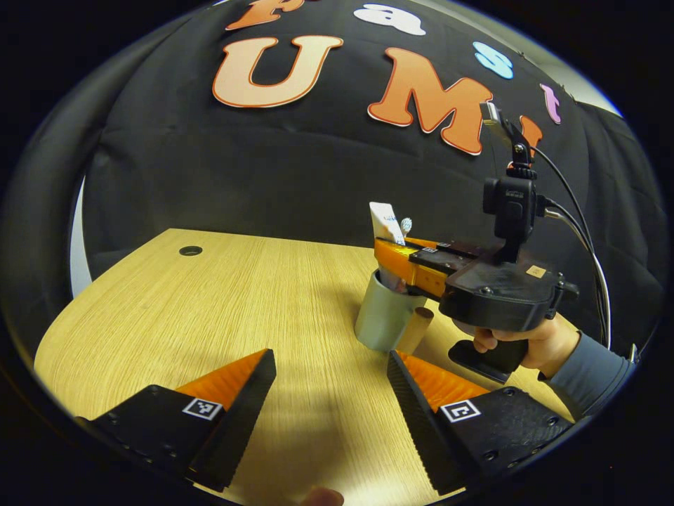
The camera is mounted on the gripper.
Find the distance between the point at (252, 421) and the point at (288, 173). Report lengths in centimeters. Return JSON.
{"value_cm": 55.3}
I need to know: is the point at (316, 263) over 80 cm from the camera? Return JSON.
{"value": false}
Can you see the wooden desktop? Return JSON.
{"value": true}
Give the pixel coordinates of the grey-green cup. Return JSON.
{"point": [382, 322]}
